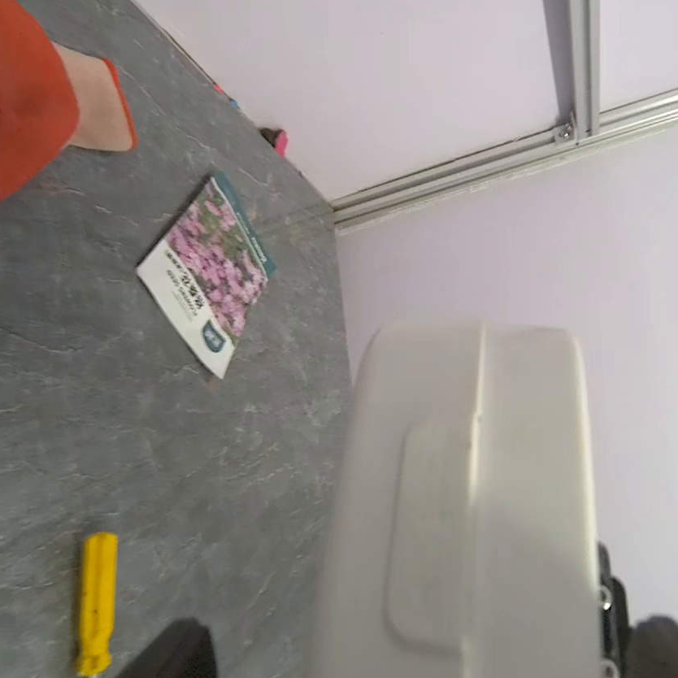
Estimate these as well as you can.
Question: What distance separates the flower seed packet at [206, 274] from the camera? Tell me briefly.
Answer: 47.8 centimeters or so.

